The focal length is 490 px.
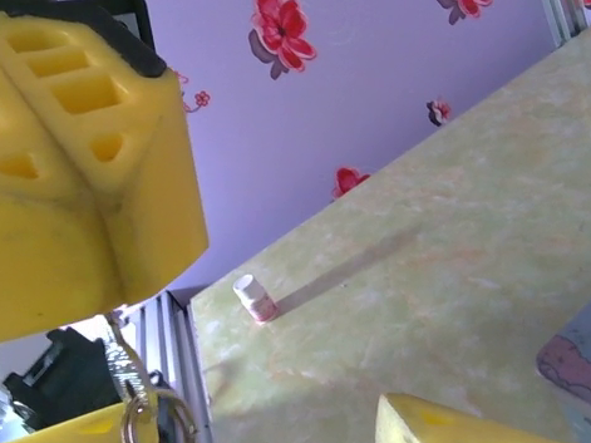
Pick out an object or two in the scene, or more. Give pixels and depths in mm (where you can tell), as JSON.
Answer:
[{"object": "key", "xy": [119, 349]}, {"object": "table", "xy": [454, 242], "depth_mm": 479}]

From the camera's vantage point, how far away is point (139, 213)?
59 mm

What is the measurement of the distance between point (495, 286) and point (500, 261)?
1.16 inches

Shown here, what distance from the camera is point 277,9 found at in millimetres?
661

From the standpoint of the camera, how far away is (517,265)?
415 millimetres

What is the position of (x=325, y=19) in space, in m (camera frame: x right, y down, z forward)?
(0.040, -0.279, 0.682)

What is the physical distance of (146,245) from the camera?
0.061 metres

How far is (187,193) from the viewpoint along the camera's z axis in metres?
0.078

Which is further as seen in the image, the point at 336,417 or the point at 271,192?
the point at 271,192

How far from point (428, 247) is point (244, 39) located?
1.233ft

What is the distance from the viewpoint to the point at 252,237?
0.746 meters

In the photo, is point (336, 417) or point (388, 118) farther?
point (388, 118)

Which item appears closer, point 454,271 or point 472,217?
point 454,271

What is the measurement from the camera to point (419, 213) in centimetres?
55.0

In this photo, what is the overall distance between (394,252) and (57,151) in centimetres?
47.5

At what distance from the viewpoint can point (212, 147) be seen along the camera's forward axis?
689 mm

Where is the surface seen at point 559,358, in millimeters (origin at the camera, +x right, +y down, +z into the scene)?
(127, 66, 245)

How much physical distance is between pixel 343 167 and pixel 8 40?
684 mm
